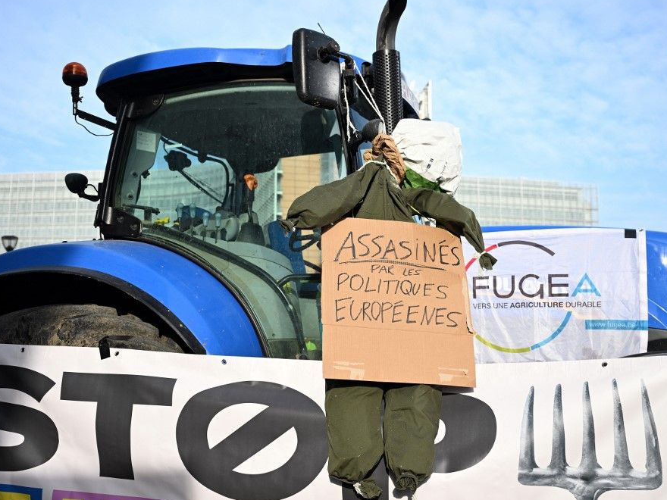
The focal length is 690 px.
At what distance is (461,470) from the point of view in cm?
264

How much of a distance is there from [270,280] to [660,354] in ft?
5.50

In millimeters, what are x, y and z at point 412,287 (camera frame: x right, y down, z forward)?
(300, 142, 2602)

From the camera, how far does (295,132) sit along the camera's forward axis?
3.22 meters

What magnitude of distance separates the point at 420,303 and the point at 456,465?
0.65 metres

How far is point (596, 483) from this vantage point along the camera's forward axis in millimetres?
2576

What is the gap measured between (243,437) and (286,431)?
181 millimetres

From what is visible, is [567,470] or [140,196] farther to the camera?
[140,196]

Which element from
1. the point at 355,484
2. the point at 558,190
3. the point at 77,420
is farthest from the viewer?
the point at 558,190

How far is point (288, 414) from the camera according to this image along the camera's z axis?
9.13ft

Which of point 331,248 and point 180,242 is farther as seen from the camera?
point 180,242

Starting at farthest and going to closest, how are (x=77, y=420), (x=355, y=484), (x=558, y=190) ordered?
(x=558, y=190) → (x=77, y=420) → (x=355, y=484)

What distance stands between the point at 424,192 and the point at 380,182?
0.18 metres

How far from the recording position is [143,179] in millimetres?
3492

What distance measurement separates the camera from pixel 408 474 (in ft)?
7.89

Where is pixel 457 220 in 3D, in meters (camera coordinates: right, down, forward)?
(0.46, -0.11, 2.53)

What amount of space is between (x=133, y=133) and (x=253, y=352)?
1.40 m

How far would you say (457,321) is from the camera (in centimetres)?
261

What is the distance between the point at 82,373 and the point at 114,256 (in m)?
0.56

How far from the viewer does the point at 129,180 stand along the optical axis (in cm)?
353

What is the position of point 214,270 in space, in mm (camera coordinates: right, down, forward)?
(-528, 89, 3054)

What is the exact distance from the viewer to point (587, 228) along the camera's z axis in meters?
6.97
